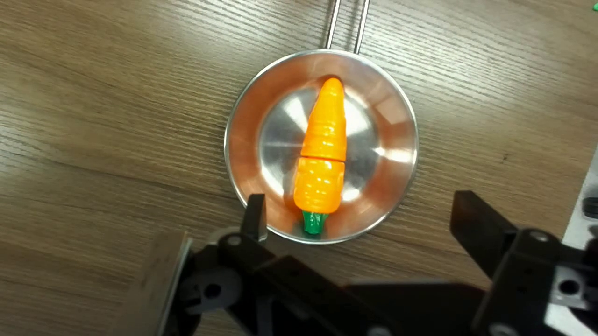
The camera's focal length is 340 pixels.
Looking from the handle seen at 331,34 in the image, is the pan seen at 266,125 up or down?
Down

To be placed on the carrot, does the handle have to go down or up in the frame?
Down

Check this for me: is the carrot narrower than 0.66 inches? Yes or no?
No

